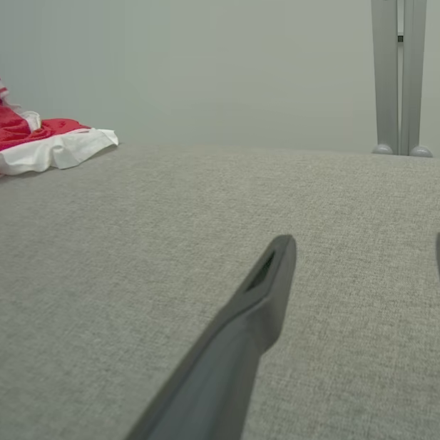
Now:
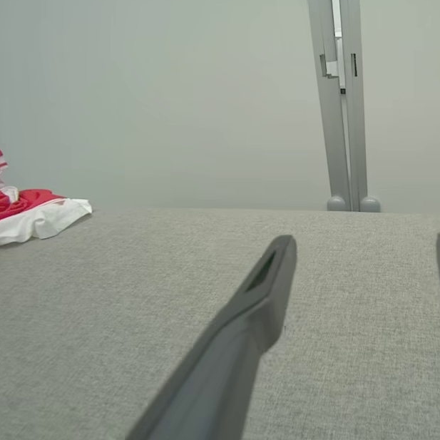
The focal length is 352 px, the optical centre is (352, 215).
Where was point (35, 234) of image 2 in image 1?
[54, 164]
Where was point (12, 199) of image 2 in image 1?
[33, 126]
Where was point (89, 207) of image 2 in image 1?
[115, 139]
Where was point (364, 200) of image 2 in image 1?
[414, 150]
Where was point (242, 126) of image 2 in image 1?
[282, 59]
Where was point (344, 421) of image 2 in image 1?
[427, 432]
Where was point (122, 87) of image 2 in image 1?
[154, 12]
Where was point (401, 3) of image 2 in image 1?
out of view
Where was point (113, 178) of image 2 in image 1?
[147, 117]
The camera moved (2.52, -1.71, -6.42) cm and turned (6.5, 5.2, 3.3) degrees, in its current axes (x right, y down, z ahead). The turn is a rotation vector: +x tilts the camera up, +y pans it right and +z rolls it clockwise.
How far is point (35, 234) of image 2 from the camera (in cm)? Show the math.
Same point in image 1: (54, 164)
Lens distortion: too large to triangulate
Estimated depth ≈ 37.9 cm
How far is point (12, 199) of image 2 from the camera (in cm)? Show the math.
Same point in image 1: (33, 126)
Lens distortion: too large to triangulate
Estimated depth ≈ 43.8 cm
